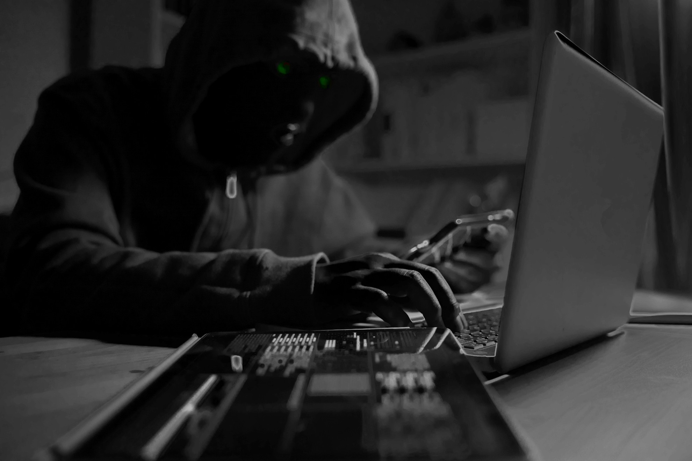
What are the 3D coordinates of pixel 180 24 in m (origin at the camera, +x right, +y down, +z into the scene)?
(-0.75, -0.94, 2.05)

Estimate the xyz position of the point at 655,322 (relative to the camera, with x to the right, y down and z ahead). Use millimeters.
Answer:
(462, 137, 672)

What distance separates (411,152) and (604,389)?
190 centimetres

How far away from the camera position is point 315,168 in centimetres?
167

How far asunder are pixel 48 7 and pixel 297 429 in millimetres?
2142

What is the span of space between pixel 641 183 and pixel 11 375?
702 mm

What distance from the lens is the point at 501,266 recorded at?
1025 mm

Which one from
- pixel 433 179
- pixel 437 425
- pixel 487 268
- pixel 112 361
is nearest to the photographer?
pixel 437 425

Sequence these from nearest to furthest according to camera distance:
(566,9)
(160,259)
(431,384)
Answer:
(431,384)
(160,259)
(566,9)

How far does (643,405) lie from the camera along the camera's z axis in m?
0.34

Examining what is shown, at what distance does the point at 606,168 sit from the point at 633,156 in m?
0.09

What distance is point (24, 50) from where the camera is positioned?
172 centimetres

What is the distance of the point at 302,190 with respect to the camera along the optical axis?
157 cm

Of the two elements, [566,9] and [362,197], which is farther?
[362,197]

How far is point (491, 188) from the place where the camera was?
200 centimetres

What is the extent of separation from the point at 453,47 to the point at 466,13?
311mm

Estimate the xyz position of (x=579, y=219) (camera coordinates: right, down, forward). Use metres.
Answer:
(0.22, -0.01, 0.41)

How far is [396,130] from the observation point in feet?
7.27

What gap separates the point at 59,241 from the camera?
0.69m

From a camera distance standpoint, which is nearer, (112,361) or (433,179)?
(112,361)

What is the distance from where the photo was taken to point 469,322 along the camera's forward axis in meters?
0.58

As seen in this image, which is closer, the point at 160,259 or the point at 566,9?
the point at 160,259

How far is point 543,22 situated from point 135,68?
1583 mm
